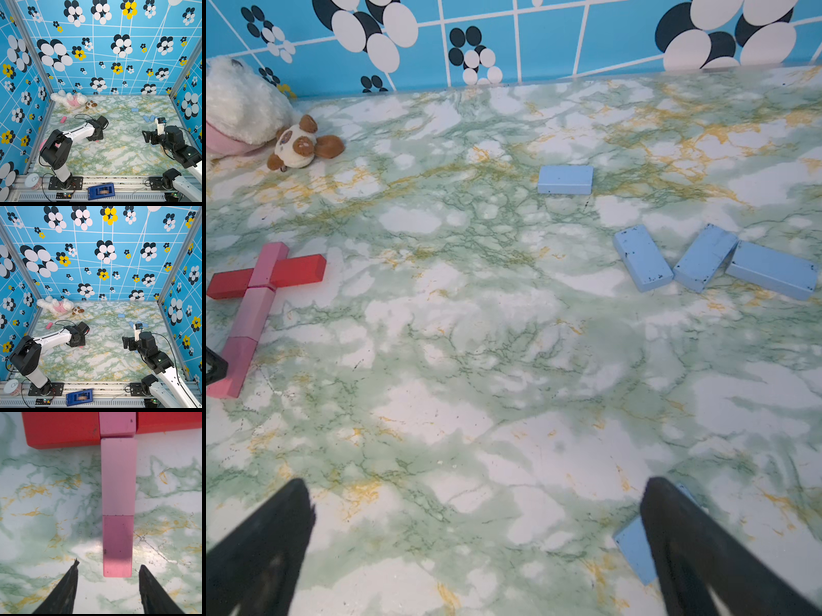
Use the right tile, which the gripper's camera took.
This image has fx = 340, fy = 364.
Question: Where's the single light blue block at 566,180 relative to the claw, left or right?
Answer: Right.

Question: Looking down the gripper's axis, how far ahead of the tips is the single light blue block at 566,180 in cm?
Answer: 34.2 centimetres.

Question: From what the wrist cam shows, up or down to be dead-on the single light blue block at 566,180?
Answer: Up.

